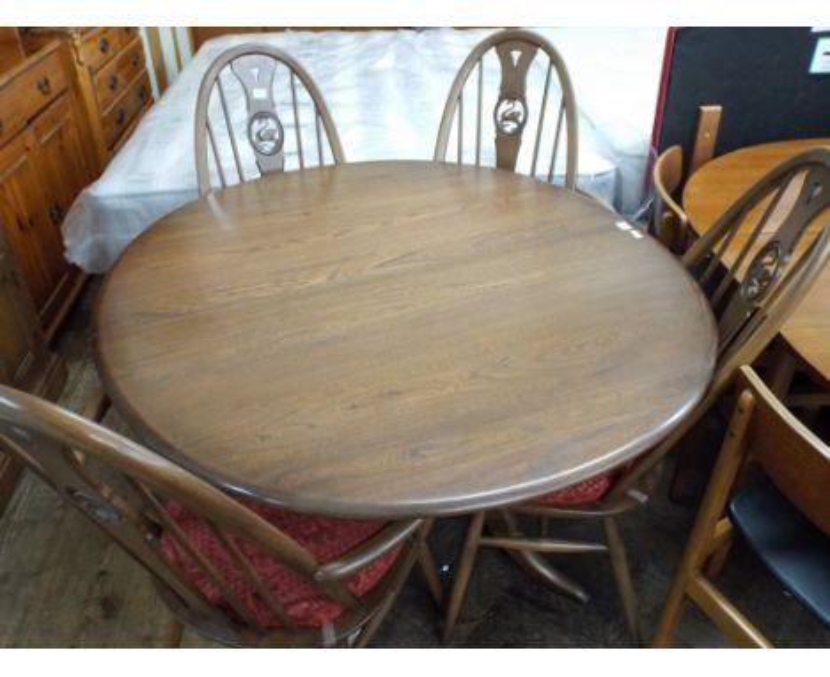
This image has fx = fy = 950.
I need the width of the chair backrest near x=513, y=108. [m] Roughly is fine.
0.4 m

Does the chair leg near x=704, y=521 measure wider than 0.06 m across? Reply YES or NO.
NO

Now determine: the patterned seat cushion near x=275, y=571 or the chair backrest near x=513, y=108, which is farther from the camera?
the chair backrest

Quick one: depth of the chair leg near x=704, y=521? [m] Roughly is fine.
1.6 m

